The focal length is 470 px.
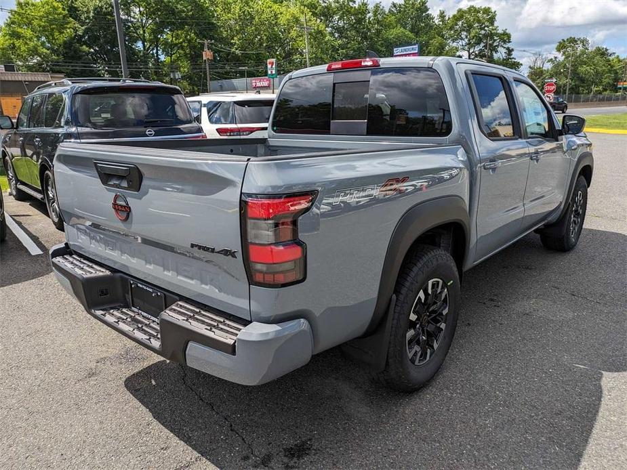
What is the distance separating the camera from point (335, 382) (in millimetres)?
2947

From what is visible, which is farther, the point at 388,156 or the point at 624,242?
the point at 624,242

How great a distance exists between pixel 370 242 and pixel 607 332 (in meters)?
2.42

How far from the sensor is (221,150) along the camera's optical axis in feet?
12.5

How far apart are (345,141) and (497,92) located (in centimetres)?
124

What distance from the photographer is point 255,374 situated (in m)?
1.93

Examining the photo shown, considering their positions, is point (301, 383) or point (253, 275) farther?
point (301, 383)

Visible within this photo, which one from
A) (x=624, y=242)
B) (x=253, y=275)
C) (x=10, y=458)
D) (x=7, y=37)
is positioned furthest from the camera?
(x=7, y=37)

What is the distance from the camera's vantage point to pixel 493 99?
3.55 meters

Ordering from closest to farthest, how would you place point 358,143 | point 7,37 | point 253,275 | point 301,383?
point 253,275 → point 301,383 → point 358,143 → point 7,37

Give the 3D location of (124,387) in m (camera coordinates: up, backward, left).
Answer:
(-0.94, -2.91, 1.16)

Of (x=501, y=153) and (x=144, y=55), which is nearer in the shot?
(x=501, y=153)

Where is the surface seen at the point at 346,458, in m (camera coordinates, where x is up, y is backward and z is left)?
(-1.09, -2.31, -0.16)

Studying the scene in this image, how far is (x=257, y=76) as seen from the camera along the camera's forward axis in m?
69.5

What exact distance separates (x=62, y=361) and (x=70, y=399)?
0.50 metres

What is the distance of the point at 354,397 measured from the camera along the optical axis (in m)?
2.78

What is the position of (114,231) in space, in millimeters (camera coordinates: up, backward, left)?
(17, -2613, 1098)

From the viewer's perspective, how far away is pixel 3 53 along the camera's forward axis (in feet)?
177

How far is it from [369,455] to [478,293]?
2376 millimetres

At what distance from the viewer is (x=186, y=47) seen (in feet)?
215

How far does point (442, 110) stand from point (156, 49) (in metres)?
70.2

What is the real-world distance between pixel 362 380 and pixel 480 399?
694 millimetres

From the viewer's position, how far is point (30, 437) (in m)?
2.47
